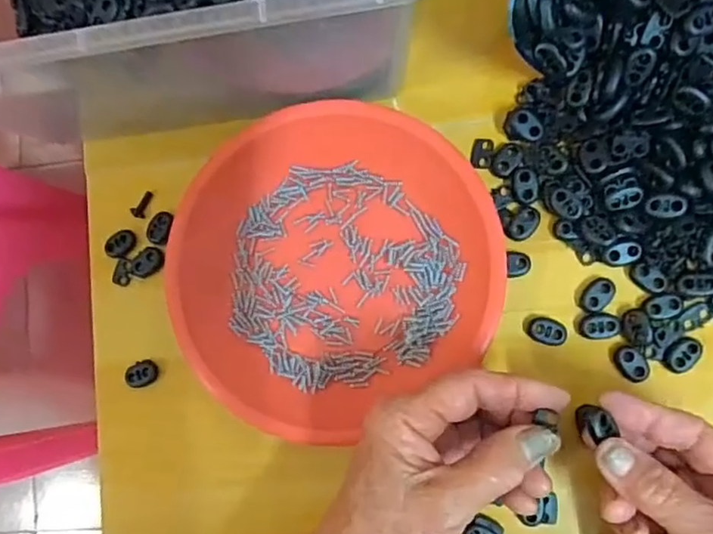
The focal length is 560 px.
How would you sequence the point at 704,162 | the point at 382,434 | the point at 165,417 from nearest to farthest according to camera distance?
the point at 382,434, the point at 704,162, the point at 165,417

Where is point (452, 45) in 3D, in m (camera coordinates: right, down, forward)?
(0.060, -0.137, 0.362)

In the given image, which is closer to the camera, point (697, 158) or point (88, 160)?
point (697, 158)

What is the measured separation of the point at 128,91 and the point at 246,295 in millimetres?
147

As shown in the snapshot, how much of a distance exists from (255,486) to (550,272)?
0.23 m

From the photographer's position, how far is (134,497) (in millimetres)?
349

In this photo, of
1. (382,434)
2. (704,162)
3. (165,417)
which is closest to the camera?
(382,434)

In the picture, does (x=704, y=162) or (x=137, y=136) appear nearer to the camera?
(x=704, y=162)

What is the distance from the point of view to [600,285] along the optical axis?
12.78 inches

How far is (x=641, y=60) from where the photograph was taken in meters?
0.31

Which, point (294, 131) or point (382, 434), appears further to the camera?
point (294, 131)

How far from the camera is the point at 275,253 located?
35.7 centimetres

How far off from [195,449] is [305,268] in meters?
0.14

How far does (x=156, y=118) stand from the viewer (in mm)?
364

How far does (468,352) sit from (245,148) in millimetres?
180

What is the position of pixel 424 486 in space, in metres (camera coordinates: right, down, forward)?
(0.030, 0.096, 0.241)

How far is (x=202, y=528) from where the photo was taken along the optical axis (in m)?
0.35

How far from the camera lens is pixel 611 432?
10.45 inches

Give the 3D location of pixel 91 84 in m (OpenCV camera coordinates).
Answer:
(-0.165, -0.112, 0.357)

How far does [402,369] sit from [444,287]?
5.5 cm

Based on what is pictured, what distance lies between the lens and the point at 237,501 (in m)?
0.35

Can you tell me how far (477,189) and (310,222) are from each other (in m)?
0.10

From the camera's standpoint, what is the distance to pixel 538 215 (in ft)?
1.10
